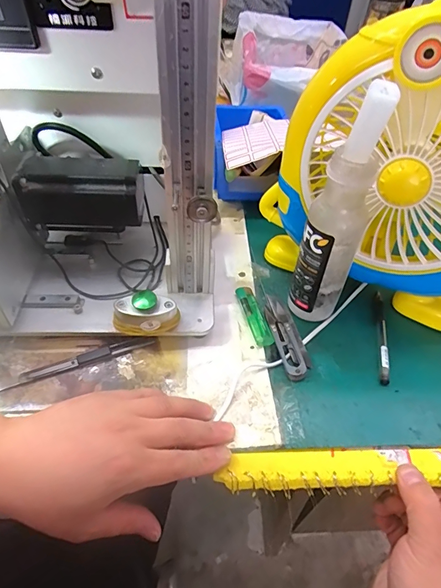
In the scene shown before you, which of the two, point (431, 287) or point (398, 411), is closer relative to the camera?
point (398, 411)

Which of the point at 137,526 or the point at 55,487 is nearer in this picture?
the point at 55,487

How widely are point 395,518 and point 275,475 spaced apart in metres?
0.119

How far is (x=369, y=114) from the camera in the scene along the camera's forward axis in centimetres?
26.9

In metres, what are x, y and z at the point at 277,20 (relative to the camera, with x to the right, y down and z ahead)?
(0.113, -0.545, 0.761)

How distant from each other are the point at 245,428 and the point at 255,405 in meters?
0.024

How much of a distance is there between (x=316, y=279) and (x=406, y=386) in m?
0.130

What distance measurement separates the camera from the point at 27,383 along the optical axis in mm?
353

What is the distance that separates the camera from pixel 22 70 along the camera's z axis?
0.316 meters

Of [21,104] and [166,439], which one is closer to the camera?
[166,439]

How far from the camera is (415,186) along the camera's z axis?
12.97 inches

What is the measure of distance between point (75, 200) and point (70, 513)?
0.905 ft

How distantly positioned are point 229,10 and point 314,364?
110.9 cm

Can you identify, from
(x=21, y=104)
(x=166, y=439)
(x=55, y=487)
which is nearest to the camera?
(x=55, y=487)

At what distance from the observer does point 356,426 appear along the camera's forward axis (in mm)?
327

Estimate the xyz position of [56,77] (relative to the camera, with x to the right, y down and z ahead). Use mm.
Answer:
(-138, -182, 320)

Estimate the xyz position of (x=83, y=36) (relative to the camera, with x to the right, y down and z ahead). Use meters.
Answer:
(-0.108, -0.205, 0.303)

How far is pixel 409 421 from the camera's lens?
332mm

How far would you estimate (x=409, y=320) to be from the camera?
429 mm

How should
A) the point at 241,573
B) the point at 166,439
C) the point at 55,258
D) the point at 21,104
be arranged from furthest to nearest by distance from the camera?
the point at 241,573 > the point at 55,258 > the point at 21,104 > the point at 166,439

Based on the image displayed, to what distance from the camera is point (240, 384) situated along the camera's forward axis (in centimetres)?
35.3

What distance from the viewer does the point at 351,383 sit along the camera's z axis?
0.364 metres

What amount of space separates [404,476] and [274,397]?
0.116 metres
